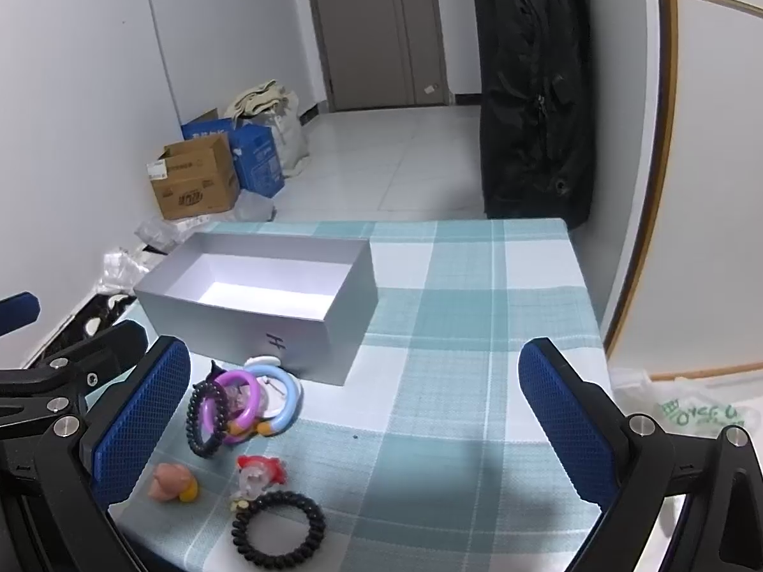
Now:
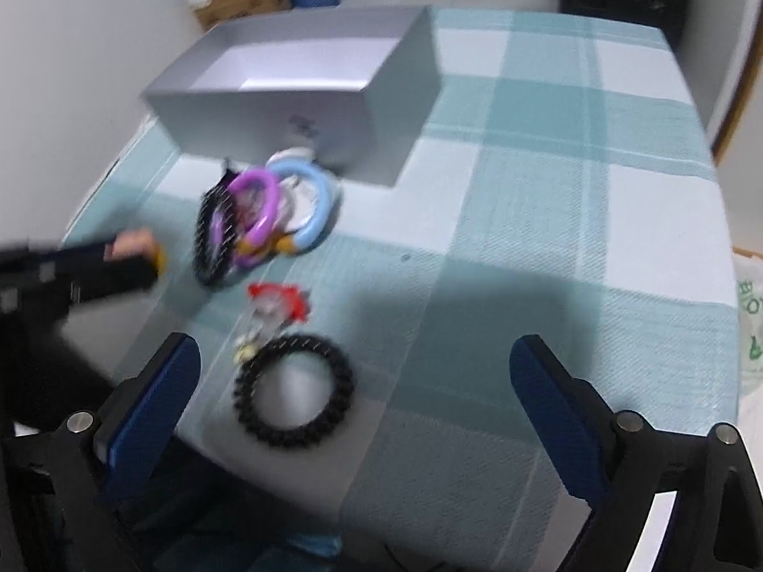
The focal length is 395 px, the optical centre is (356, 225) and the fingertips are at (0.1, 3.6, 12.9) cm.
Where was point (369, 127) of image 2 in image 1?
[326, 343]
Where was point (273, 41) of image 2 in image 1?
[240, 254]
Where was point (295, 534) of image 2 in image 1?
out of view
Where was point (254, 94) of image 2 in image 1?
[234, 311]
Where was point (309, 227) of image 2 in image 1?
[282, 416]
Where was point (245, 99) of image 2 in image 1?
[226, 314]
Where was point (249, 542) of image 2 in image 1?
out of view
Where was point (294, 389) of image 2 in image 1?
[280, 530]
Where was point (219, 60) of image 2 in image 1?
[193, 265]
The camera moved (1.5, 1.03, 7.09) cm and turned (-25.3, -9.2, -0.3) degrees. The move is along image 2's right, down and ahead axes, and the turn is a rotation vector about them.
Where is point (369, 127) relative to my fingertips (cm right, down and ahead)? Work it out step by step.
In image 1: (326, 343)
Lens distortion: too large to triangulate
Depth ~ 17.5 cm
Right of the camera = (x - centre x) * depth / focal length = (369 - 356) * 17.5 / 395 = 0.6 cm
Down from the camera = (y - centre y) * depth / focal length = (127 - 225) * 17.5 / 395 = -4.3 cm
From the fingertips = (right, down, depth) - fingertips = (0.6, -4.3, 17.5) - (0.1, 3.6, 12.9) = (0.5, -7.9, 4.6) cm
Between the fingers? no
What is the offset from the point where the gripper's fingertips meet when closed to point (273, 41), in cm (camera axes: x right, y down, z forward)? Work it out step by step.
In image 1: (240, 254)
Lens distortion: too large to triangulate
Depth ~ 27.3 cm
Right of the camera ~ -6.4 cm
Down from the camera ~ -14.1 cm
From the fingertips = (right, down, depth) - fingertips = (-6.4, -14.1, 27.3) - (0.1, 3.6, 12.9) = (-6.5, -17.7, 14.4) cm
Between the fingers? no
